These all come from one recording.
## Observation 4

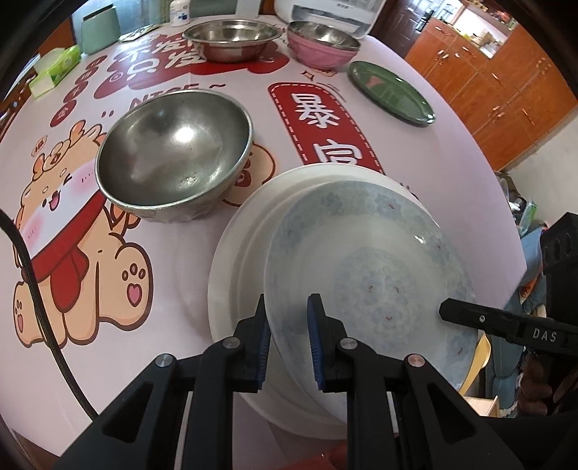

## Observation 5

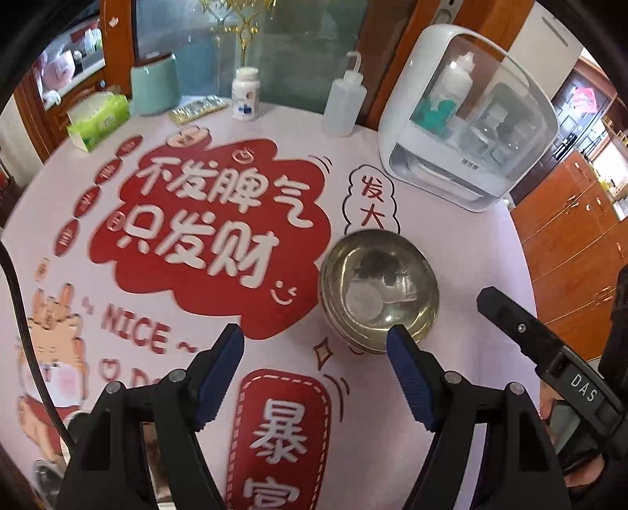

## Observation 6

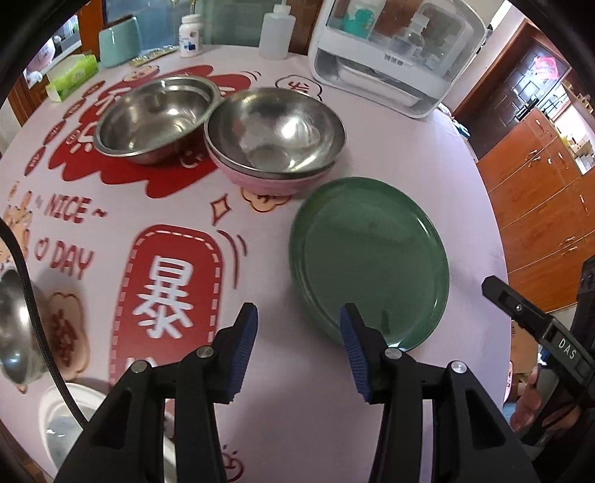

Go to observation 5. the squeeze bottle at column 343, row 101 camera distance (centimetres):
34.1
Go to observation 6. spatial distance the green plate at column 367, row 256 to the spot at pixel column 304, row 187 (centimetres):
8.8
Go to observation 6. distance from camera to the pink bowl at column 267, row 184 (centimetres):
16.5
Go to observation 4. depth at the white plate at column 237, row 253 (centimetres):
14.2
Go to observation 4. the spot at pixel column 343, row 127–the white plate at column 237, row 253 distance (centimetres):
19.9
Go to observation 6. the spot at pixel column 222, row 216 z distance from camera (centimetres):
20.2
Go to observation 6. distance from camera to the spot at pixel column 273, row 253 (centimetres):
20.0
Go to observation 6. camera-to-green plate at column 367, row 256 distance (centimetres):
21.1
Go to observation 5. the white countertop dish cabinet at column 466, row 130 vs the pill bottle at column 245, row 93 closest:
white countertop dish cabinet
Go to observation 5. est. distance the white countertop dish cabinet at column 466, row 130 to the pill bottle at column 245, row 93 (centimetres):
37.0
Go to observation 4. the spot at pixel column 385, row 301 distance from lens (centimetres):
14.9
